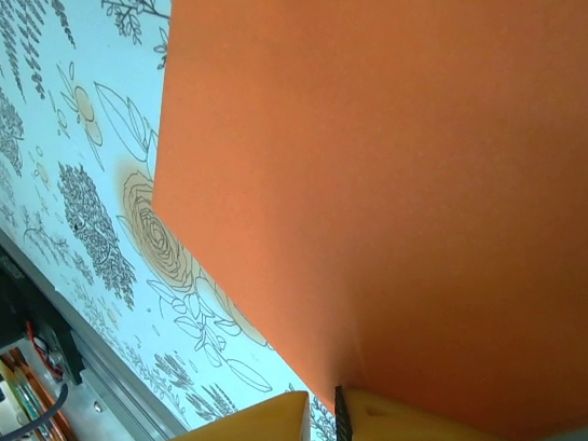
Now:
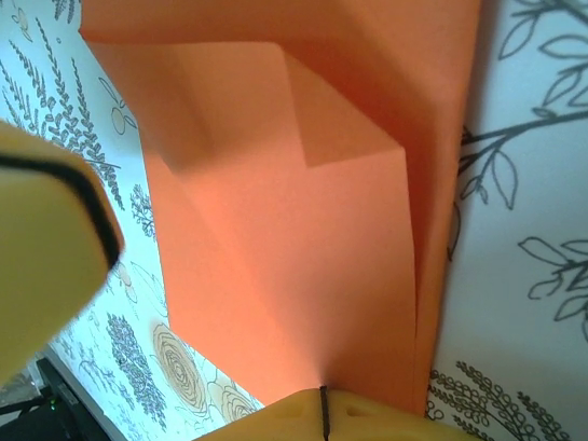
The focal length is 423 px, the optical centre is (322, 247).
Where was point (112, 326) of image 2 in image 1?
[66, 181]
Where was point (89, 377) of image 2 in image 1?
[36, 248]
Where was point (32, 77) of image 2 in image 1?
out of view
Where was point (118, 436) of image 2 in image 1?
[72, 313]
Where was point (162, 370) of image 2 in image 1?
[133, 235]
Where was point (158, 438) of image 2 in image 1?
[122, 316]
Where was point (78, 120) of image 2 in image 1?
out of view
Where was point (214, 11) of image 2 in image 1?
out of view
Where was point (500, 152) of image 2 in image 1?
out of view
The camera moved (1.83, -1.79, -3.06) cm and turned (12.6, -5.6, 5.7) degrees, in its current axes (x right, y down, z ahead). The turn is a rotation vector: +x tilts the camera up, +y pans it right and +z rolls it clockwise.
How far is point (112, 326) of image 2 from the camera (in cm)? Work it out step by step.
In image 1: (66, 181)
Lens distortion: small
With the camera's turn undone = (66, 181) rotated by (-12.6, 5.6, -5.7) degrees = (120, 298)
Shift in y = 298 - 326 = -28 px
Pixels from centre = 298 - 247 = 51 px
Depth = (focal length * move down - pixels from centre * move ahead) / shift = (423 * (-1.79) - 51 * (-3.06)) / (-28) = (-757.17 - (-156.06)) / (-28) = -601.11 / (-28) = 21.5 cm
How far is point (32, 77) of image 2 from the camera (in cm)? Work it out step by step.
In image 1: out of view, so can't triangulate
Depth by eye: about 16.6 cm
